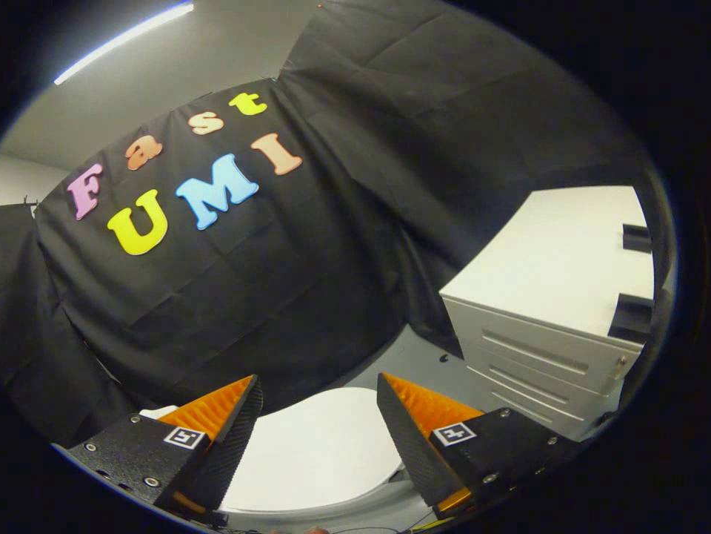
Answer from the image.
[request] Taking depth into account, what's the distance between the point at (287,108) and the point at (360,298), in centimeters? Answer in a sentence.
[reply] Between the point at (287,108) and the point at (360,298), the distance is 141 centimetres.
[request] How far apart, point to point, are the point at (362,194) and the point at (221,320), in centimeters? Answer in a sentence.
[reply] The actual distance between the point at (362,194) and the point at (221,320) is close to 101 centimetres.
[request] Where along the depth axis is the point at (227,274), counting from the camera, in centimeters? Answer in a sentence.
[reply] The camera is separated from the point at (227,274) by 102 centimetres.
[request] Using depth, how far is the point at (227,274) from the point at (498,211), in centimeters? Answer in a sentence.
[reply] The distance separating the point at (227,274) and the point at (498,211) is roughly 118 centimetres.
